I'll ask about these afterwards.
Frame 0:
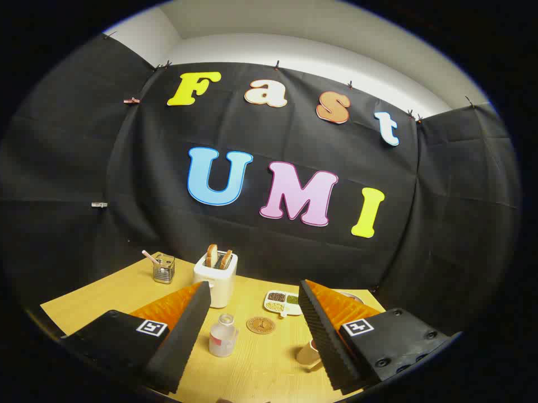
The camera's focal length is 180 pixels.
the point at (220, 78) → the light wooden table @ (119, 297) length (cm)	128.5
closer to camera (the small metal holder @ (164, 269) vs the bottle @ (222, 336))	bottle
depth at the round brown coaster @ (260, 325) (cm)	44.0
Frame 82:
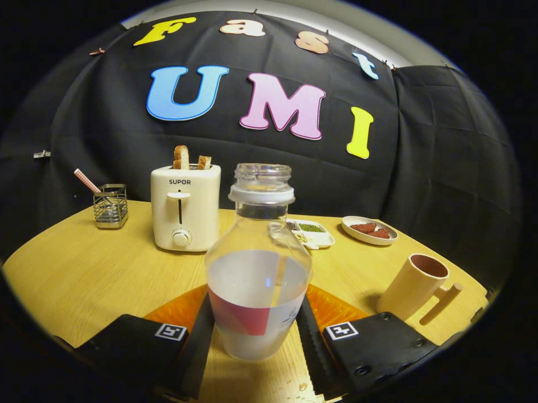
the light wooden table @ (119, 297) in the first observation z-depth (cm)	36.1
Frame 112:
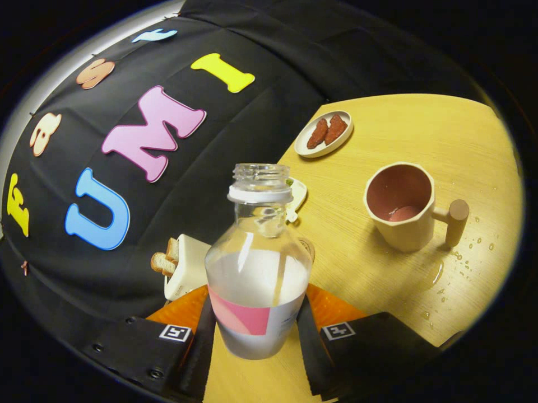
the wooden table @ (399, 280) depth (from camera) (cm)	17.0
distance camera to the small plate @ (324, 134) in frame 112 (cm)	50.6
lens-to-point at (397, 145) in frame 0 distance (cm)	91.6
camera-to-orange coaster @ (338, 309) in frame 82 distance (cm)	8.7
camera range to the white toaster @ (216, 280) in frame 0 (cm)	46.5
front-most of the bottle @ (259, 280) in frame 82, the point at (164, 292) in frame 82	bottle @ (259, 280) in frame 82
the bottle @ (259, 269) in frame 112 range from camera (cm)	7.6
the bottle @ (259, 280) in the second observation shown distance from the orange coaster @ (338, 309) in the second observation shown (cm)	5.8
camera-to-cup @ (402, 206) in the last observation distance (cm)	21.8
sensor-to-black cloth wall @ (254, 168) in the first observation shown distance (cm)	84.4
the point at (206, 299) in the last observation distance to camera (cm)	9.6
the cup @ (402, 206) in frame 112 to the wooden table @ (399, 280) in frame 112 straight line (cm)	12.1
